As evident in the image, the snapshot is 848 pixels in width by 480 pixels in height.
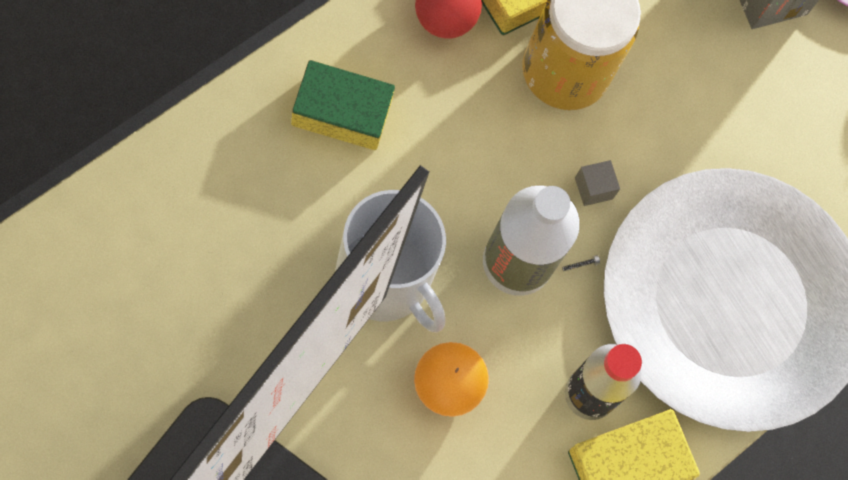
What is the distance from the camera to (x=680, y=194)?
1476 mm

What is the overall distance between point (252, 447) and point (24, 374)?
0.308m

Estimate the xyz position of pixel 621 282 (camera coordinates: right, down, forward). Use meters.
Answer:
(0.184, 0.040, 1.443)

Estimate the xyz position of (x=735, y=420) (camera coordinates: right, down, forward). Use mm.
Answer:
(284, 165, 1411)

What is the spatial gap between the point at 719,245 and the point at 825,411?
0.929 meters

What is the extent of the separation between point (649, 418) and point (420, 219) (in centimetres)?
27.3

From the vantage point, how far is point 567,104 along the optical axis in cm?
148.9

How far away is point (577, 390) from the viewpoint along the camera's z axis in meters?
1.373

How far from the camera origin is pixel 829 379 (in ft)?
4.712

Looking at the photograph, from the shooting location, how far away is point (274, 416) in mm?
1156

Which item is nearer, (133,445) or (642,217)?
(133,445)

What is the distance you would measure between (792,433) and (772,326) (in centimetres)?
89.0

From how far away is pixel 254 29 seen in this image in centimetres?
237.6

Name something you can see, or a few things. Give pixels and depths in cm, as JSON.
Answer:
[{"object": "sponge", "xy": [342, 105], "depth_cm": 144.1}, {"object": "jar", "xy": [579, 50], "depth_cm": 138.8}]

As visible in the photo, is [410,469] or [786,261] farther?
[786,261]

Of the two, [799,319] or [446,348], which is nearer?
[446,348]

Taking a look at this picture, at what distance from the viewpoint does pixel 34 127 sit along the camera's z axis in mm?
2119

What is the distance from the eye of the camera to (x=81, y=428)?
1.359 meters
